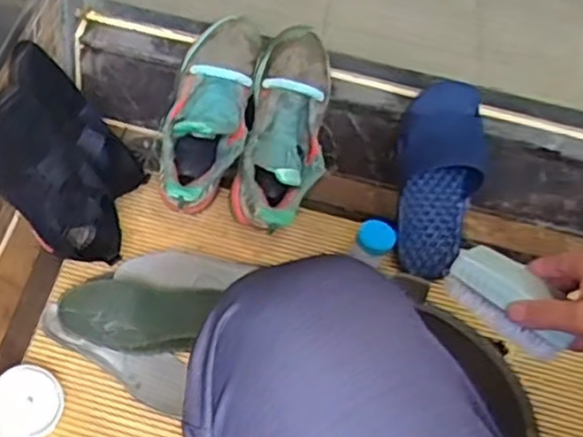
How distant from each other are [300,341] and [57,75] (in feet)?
2.159

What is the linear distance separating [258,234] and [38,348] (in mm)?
362

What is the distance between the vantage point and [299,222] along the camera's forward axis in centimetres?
104.6

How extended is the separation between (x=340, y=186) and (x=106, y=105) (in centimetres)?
39.7

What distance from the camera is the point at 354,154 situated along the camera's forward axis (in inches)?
44.93

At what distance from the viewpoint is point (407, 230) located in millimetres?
1069

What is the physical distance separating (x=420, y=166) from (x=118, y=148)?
0.431 meters

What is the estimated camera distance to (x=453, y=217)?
107.6cm

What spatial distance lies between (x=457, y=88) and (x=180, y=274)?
1.656ft

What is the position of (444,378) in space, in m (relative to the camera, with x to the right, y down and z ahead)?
(0.074, 0.082, 0.369)

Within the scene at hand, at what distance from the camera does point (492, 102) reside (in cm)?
111.9

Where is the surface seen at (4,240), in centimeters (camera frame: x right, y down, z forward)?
(-40.5, 2.9, 90.5)

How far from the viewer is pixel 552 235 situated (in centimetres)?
121.7

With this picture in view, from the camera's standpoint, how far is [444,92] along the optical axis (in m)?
1.094

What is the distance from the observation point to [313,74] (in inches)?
38.40

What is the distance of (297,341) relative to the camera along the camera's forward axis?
1.120 ft

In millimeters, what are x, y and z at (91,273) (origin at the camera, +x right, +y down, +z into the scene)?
(-272, 75, 891)
